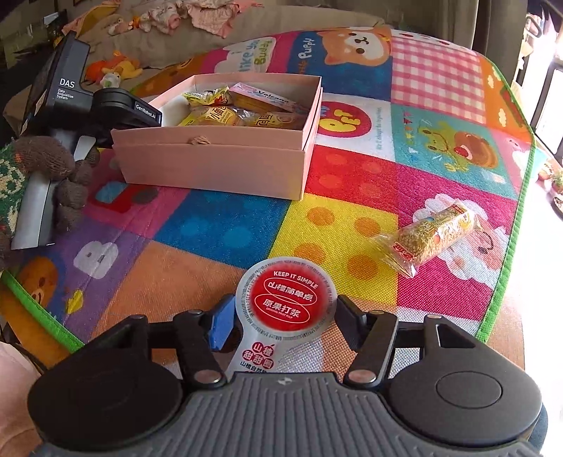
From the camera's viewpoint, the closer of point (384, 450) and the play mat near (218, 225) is point (384, 450).
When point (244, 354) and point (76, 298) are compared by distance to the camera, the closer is point (244, 354).
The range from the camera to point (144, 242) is 20.2 cm.
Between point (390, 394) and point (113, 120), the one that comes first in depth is point (390, 394).
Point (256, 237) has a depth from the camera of 20.9 cm.
